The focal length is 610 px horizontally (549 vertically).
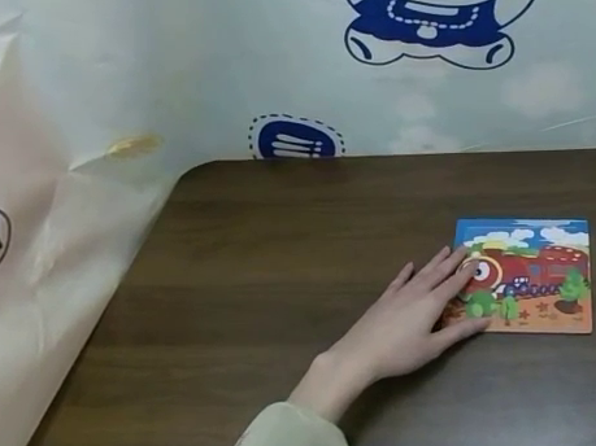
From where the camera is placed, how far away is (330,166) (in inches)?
33.35

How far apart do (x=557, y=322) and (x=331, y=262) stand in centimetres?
25.9

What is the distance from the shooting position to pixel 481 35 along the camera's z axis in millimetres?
577

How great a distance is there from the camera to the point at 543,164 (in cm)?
73.6

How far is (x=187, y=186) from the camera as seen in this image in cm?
90.6

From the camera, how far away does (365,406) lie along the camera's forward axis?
0.609 meters

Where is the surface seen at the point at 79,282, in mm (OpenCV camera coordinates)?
(-216, 63, 766)

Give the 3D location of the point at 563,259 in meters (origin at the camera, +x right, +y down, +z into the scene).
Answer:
(0.275, 0.050, 0.619)

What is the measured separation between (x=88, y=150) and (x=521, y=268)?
0.503 metres

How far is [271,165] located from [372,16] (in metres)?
0.334

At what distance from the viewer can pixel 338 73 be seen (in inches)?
27.11

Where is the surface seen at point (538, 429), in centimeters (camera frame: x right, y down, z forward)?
(20.7, 20.4, 53.3)

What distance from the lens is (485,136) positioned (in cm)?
73.6

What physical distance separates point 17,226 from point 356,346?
365mm

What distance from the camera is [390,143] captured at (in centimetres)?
79.2

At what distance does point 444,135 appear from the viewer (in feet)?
2.467
